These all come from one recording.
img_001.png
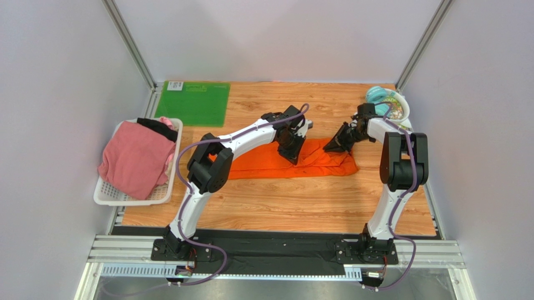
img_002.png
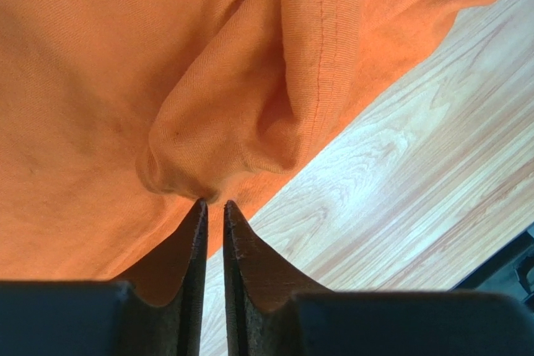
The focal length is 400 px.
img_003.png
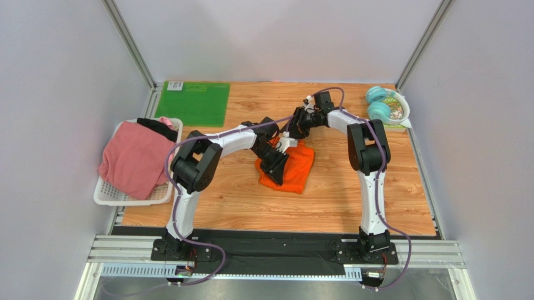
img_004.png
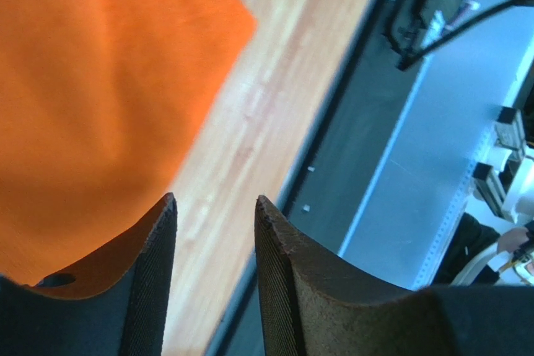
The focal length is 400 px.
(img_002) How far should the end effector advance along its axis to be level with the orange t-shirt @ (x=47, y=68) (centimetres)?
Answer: Roughly 2.1 cm.
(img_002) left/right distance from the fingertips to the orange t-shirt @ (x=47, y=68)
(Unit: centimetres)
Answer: 5.3 cm to the left.
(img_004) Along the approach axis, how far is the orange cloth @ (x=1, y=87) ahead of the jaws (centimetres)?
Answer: Roughly 4.0 cm.
